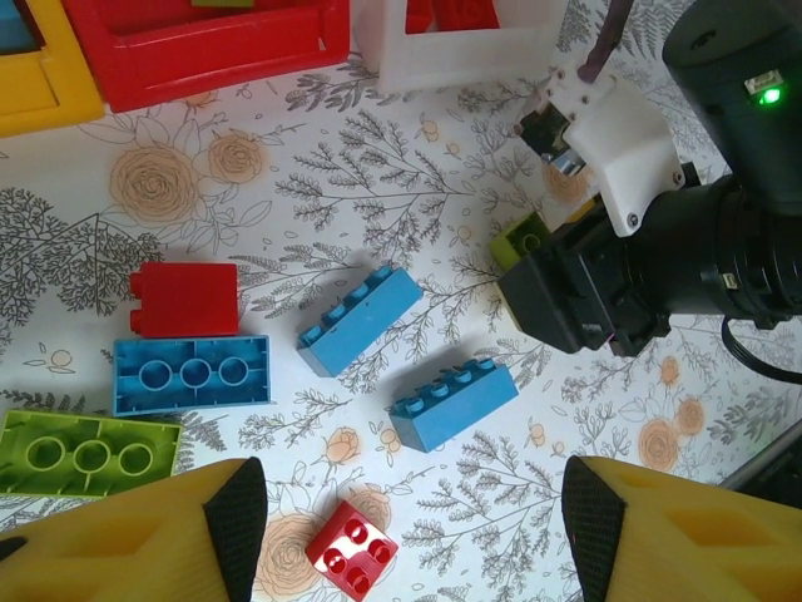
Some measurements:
How far is the small red lego at <352, 547> displaced sideways from the gripper fingers? Report lengths in inches. Leave out the unit. Count right as positive.
=> -1.1
How far is the blue lego at <454, 404> displaced sideways from the gripper fingers? Report lengths in inches. Leave out the unit. Count right as positive.
=> 0.9
Along the gripper's forward direction, how far do the fingertips have left to the blue lego at <454, 404>? Report lengths in inches. Leave out the unit.
=> 5.3
Please tell me how far I should go up or down in the end effector's frame to center on the small red lego at <352, 547>. Report lengths in inches. Leave out the unit. Count up as positive.
=> -5.3
